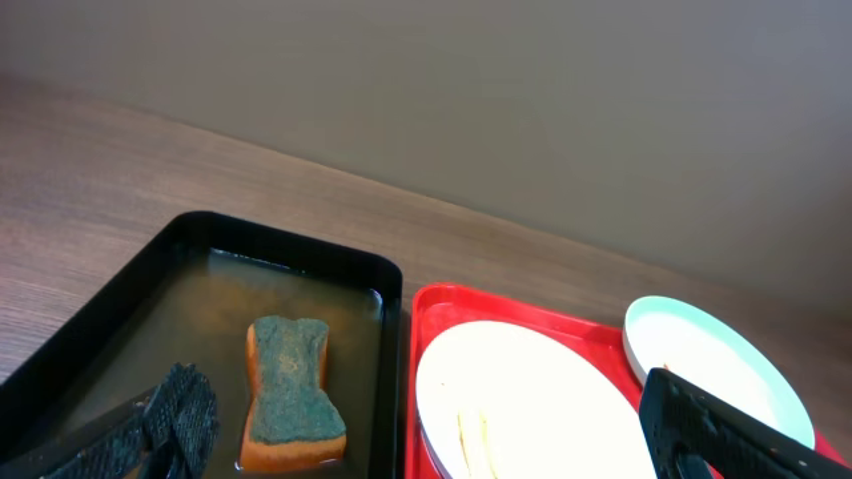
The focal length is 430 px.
- The plate at pixel (501, 374) left of the jaws?
(A) No
(B) Yes
- A
- If the robot picked up the plate at pixel (501, 374), would it need to carry it left or right to reach the black tray at pixel (222, 272)?
(A) right
(B) left
- B
- Hey, in this wrist-cam shot, is the black tray at pixel (222, 272) down or up from the plate at pixel (501, 374)?
(A) up
(B) down
- A
